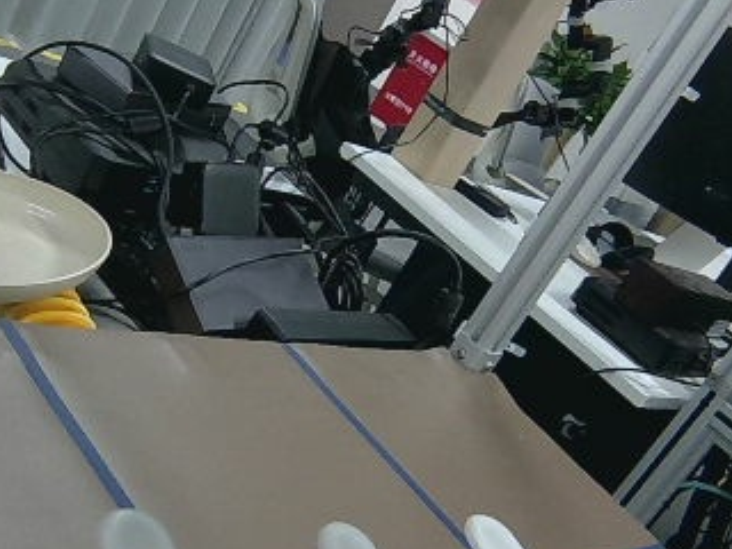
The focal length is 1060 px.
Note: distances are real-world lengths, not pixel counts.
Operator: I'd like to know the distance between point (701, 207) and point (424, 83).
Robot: Around 55 cm.
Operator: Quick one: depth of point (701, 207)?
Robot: Around 197 cm.
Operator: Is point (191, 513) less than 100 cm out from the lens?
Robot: Yes.
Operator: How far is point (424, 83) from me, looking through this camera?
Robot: Around 187 cm.
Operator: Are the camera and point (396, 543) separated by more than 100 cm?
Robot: No.
